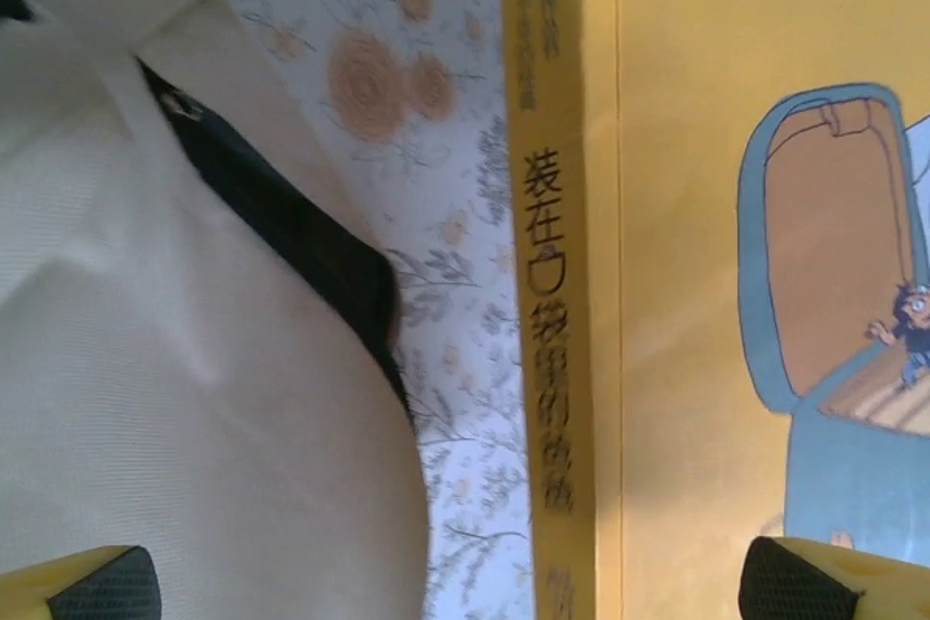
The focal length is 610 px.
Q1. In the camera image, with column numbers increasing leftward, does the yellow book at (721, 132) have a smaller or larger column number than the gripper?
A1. smaller

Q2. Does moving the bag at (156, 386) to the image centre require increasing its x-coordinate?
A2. yes

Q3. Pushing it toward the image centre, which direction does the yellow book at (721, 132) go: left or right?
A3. left

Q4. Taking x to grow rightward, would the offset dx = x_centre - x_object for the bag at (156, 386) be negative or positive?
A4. positive

